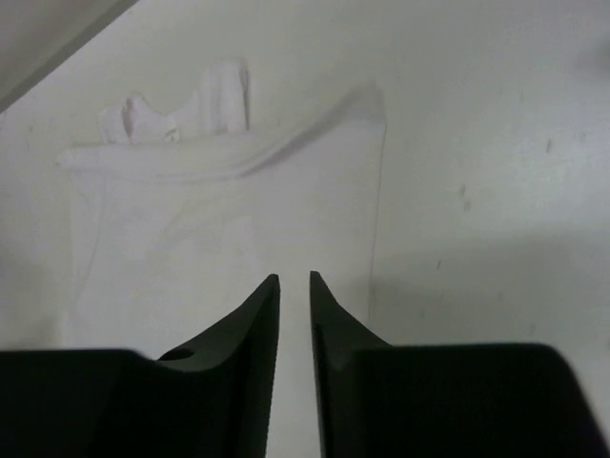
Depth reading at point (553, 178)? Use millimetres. 180
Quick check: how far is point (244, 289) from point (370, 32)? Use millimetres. 192
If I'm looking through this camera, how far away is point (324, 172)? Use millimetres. 244
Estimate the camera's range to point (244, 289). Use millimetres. 280
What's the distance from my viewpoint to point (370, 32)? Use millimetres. 227
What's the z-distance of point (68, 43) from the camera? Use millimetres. 406
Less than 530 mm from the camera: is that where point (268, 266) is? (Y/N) Y
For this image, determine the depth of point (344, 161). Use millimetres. 237
